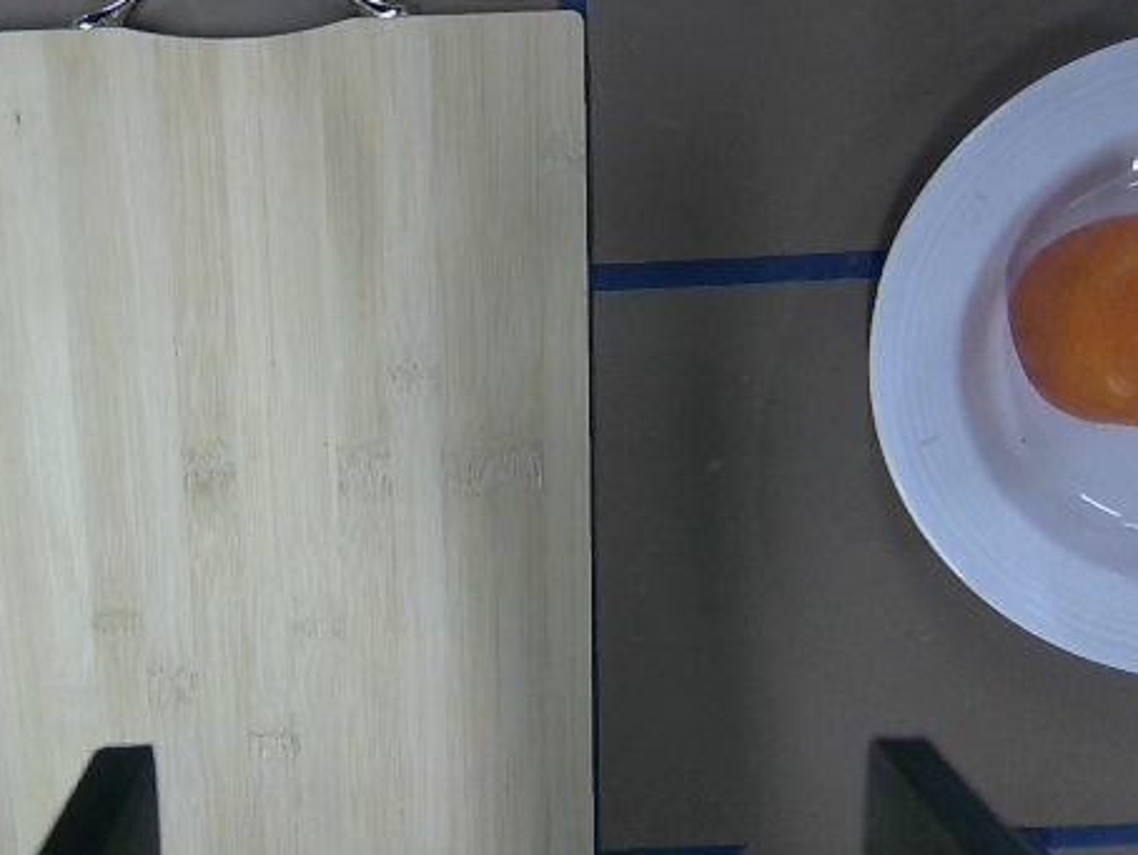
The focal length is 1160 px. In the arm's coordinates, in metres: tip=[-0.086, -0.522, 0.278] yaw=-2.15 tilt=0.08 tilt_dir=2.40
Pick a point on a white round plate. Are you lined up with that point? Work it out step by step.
White round plate: pixel (1064, 517)
Where the gripper would land: (453, 383)
Error right in the picture ~ 0.229 m
Error up in the picture ~ -0.054 m
Picture right, in the arm's axes = (cos(yaw), sin(yaw)) = (cos(-2.15), sin(-2.15)) = (-0.547, -0.837)
Picture up, in the arm's axes = (-sin(yaw), cos(yaw)) = (0.837, -0.547)
Move = error right * picture right + error up * picture up = 0.229 * (-0.547, -0.837) + (-0.054) * (0.837, -0.547) = (-0.170, -0.162) m
New position = tip + move = (-0.086, -0.522) + (-0.170, -0.162) = (-0.256, -0.684) m
Distance to move = sqrt((-0.170)**2 + (-0.162)**2) = 0.235 m
Lined up (within 0.02 m)? 0.235 >= 0.02, so no
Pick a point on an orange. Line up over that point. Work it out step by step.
Orange: pixel (1109, 304)
Where the gripper would land: (453, 383)
Error right in the picture ~ 0.216 m
Error up in the picture ~ 0.032 m
Picture right, in the arm's axes = (cos(yaw), sin(yaw)) = (cos(-2.15), sin(-2.15)) = (-0.547, -0.837)
Picture up, in the arm's axes = (-sin(yaw), cos(yaw)) = (0.837, -0.547)
Move = error right * picture right + error up * picture up = 0.216 * (-0.547, -0.837) + 0.032 * (0.837, -0.547) = (-0.091, -0.198) m
New position = tip + move = (-0.086, -0.522) + (-0.091, -0.198) = (-0.177, -0.720) m
Distance to move = sqrt((-0.091)**2 + (-0.198)**2) = 0.218 m
Already lined up (within 0.02 m)? 0.218 >= 0.02, so no
